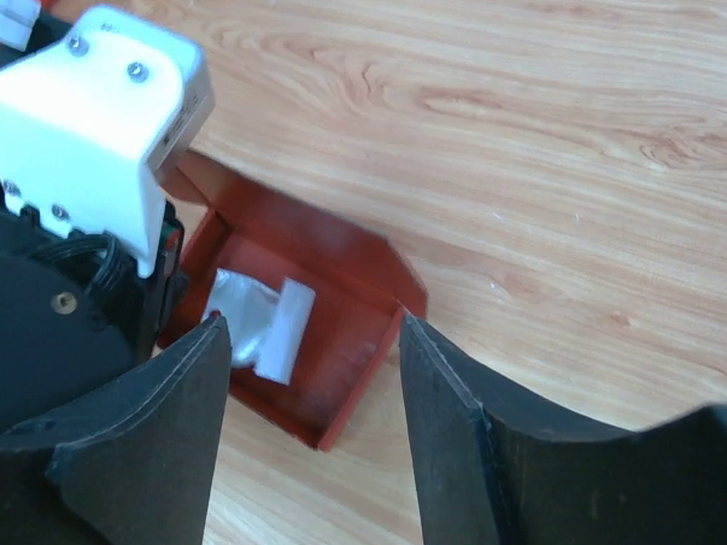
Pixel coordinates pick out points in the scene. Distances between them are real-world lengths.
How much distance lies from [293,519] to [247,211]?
15.9 centimetres

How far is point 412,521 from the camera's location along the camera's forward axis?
25.5cm

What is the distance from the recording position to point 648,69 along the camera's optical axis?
1.021 feet

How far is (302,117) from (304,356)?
0.153m

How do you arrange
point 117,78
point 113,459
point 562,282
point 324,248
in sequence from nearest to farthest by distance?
point 113,459
point 117,78
point 324,248
point 562,282

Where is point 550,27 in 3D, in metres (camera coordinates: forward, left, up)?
(0.327, -0.114, 0.151)

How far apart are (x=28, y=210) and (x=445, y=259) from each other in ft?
0.668

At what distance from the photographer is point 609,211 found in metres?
0.290

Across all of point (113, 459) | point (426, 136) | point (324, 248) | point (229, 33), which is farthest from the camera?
point (229, 33)

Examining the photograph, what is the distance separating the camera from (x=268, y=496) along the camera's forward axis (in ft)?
0.871

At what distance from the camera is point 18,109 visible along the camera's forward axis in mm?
129

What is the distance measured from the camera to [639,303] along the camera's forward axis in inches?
10.78

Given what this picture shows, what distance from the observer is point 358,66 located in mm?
336

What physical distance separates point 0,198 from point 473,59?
27.2 centimetres

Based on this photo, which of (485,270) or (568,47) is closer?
(485,270)

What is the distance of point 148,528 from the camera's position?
0.079m

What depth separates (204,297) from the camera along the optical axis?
0.299 m

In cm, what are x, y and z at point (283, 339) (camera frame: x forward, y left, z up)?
(27.3, 4.3, -3.6)

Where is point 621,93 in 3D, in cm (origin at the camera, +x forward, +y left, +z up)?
(30.9, -14.6, 10.2)

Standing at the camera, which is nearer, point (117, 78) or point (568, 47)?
point (117, 78)

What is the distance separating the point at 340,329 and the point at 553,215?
132mm

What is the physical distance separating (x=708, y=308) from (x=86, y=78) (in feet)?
0.945

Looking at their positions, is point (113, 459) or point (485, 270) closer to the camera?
point (113, 459)
